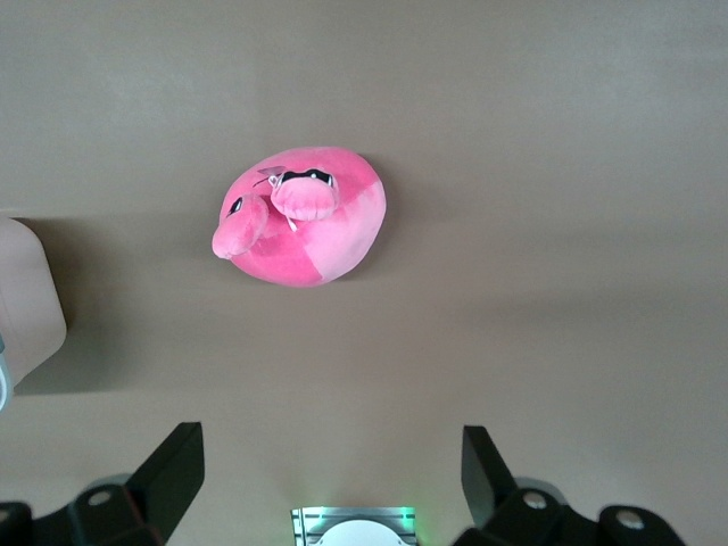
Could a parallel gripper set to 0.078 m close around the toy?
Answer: No
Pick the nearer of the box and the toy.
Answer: The toy
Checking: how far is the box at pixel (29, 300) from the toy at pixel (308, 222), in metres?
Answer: About 0.38 m
